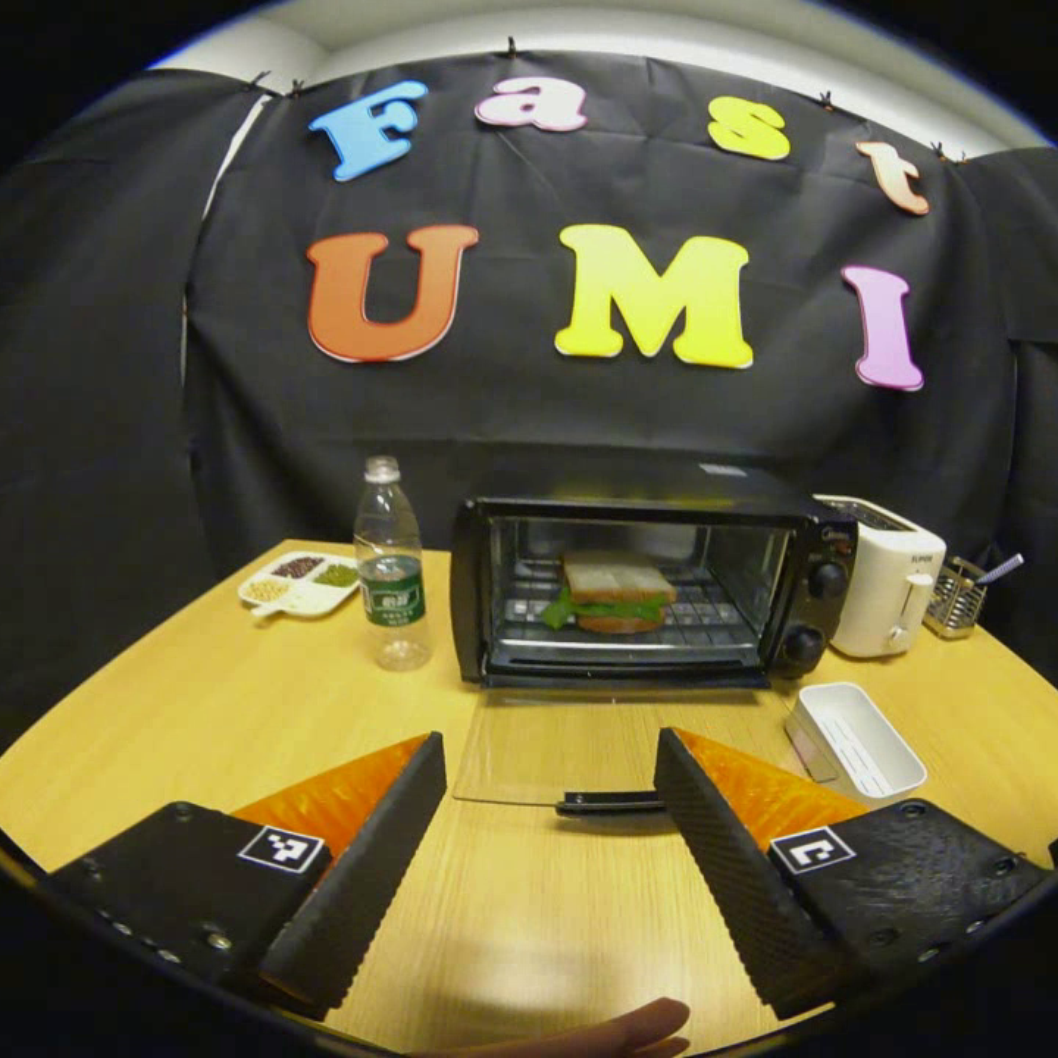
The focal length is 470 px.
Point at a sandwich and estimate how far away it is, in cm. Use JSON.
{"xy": [619, 592], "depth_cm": 40.4}
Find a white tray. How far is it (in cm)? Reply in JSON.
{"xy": [312, 597], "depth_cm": 48.4}
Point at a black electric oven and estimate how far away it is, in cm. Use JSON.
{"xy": [744, 541], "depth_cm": 43.7}
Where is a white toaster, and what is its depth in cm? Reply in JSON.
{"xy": [900, 548], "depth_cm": 37.0}
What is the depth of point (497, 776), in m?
0.294
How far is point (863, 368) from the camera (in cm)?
65.2
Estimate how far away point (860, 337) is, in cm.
63.7
